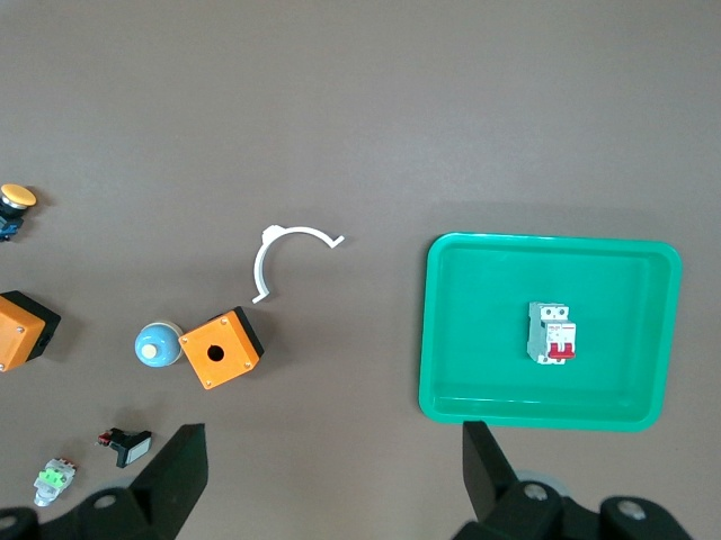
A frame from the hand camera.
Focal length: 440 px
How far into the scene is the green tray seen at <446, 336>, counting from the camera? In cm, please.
60.9
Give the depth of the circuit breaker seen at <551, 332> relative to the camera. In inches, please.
21.2
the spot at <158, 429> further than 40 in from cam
nope
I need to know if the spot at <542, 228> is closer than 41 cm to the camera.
nope
